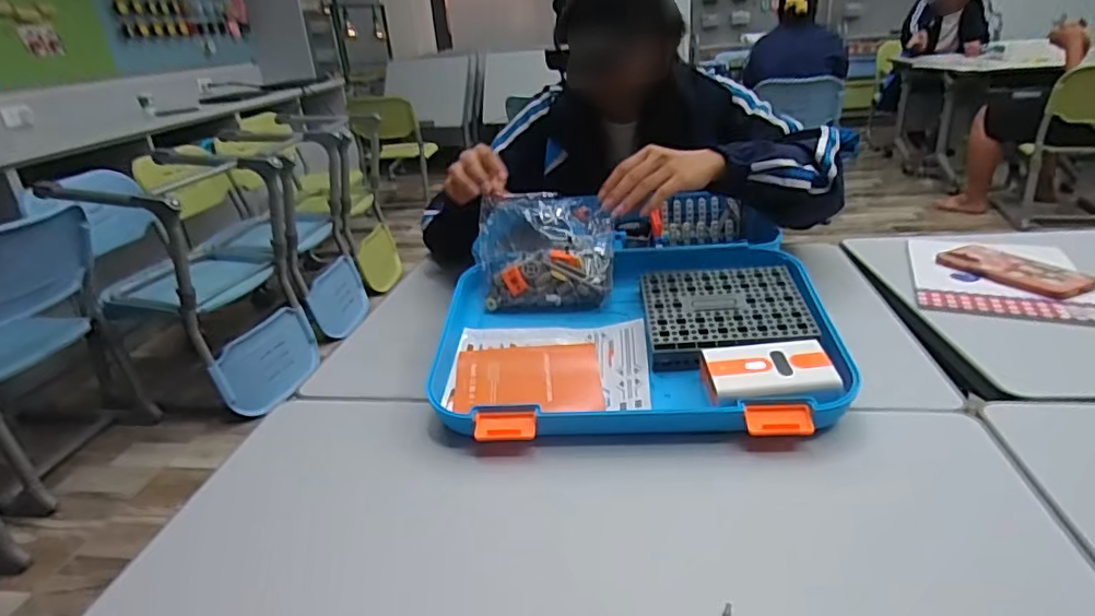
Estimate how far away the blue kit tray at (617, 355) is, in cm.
67.6
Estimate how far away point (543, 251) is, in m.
0.731
